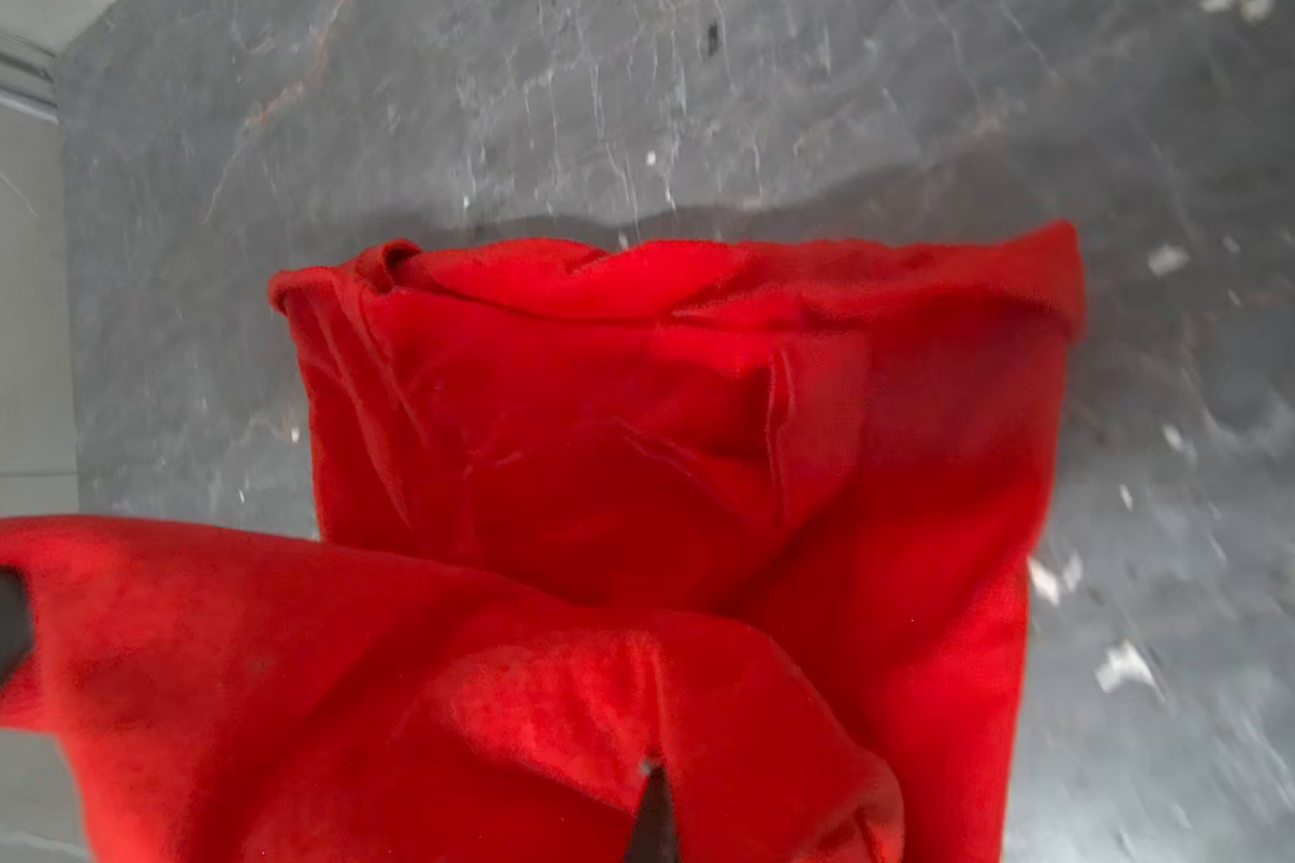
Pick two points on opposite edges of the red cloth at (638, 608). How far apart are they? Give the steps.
True span ≈ 23.4 cm
Endpoints: (34, 608), (1026, 608)
Span in pixels = 1026 - 34 = 992 px
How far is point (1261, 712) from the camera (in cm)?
13.5
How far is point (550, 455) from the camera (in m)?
0.204
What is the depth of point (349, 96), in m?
0.274
